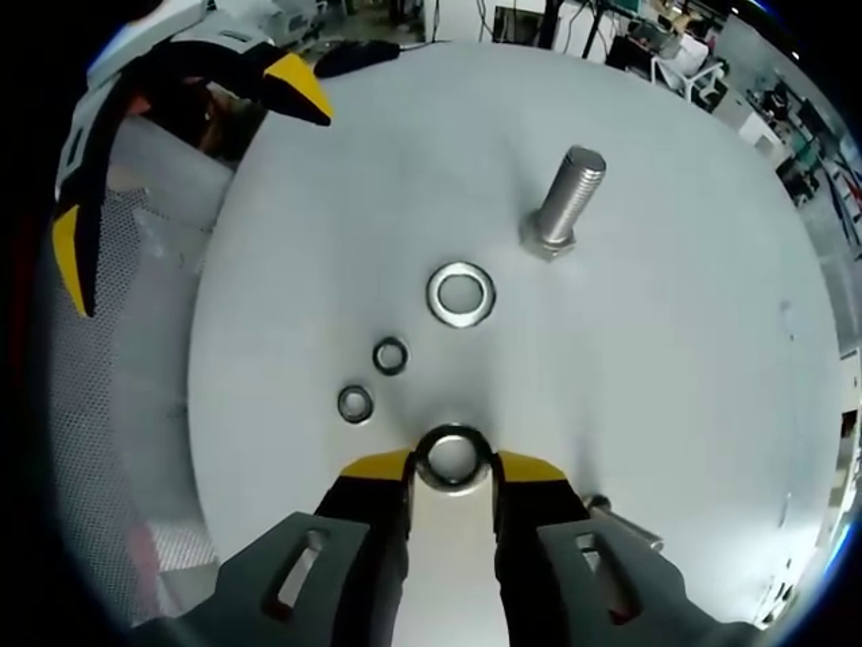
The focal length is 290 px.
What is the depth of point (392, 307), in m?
0.14
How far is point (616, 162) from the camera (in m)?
0.18
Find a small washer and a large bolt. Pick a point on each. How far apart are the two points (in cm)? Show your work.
Small washer: at (391, 344), depth ≈ 13.7 cm
Large bolt: at (546, 229), depth ≈ 13.3 cm
Difference across the image ≈ 9.7 cm
Depth difference = 13.7 - 13.3 = 0.4 cm
Straight-line distance = √(difference across the image² + depth difference²) = √(9.7² + 0.4²) = 9.7 cm
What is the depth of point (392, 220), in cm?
15.7
